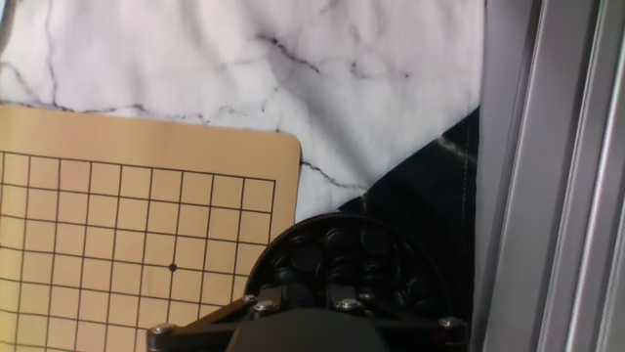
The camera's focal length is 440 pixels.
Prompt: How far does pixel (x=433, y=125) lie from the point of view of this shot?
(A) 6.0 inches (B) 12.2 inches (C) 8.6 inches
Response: B

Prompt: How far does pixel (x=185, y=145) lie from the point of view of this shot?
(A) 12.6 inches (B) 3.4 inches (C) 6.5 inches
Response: A

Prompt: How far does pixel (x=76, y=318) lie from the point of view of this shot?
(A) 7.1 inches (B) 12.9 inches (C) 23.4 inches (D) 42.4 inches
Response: B

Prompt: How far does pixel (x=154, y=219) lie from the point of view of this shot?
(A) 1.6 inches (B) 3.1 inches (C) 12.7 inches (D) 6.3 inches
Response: C

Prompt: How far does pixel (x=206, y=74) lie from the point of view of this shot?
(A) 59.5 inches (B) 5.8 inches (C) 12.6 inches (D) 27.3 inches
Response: C

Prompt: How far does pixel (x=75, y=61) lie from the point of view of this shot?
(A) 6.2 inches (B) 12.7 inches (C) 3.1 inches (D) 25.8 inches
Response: B

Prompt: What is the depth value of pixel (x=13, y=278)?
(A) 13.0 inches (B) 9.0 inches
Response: A

